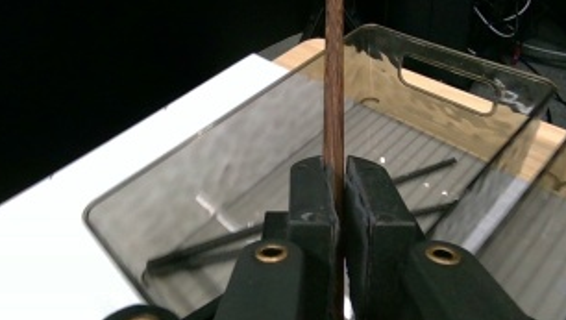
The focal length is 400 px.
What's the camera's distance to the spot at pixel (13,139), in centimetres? 79.6
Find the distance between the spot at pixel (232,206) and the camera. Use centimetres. 31.2
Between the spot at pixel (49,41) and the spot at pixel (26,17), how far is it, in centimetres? 5.5
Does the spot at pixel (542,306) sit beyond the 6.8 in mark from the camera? Yes.
